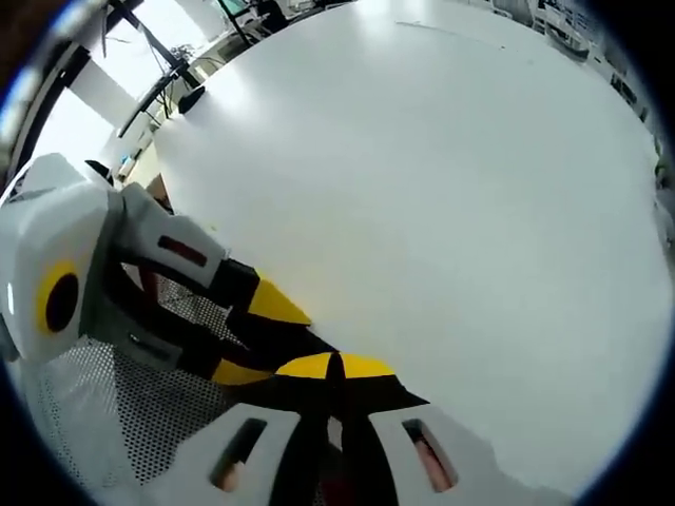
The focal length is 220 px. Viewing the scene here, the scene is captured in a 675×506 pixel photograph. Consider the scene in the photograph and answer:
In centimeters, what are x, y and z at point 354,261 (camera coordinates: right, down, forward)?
(1.3, 0.6, 15.1)

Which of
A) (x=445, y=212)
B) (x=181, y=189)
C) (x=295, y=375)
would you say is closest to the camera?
(x=295, y=375)

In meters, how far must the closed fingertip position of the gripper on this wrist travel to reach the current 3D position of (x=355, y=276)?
0.044

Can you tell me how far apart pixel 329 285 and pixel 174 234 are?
102 millimetres

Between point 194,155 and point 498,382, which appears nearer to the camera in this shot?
point 498,382

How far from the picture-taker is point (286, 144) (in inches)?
8.14

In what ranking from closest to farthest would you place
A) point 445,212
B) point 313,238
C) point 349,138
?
point 445,212 → point 313,238 → point 349,138

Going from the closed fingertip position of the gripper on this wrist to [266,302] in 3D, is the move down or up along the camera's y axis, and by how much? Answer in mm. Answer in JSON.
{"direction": "up", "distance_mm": 28}

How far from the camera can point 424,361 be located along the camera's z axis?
119 millimetres

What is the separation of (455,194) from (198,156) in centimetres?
33.1

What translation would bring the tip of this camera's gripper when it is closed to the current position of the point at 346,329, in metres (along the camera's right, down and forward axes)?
(-0.005, -0.005, 0.011)

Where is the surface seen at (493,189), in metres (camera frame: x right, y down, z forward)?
(0.121, -0.049, 0.136)

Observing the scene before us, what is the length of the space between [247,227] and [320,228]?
71 millimetres

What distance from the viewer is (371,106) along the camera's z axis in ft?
0.634

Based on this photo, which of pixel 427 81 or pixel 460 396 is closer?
pixel 460 396

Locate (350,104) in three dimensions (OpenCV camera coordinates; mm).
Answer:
(15, -160, 202)

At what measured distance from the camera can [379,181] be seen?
0.164 metres

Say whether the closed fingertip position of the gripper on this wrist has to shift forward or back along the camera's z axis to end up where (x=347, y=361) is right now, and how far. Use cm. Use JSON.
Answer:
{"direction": "back", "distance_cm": 3.6}

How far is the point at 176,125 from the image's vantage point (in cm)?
37.0

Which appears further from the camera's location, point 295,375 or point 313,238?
point 313,238

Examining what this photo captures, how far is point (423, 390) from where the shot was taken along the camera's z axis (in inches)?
4.43

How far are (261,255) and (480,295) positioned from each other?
6.50 inches

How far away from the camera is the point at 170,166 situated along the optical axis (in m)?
0.294

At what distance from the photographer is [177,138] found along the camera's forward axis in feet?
1.084

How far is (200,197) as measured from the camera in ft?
0.738

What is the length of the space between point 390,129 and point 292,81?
0.661 ft
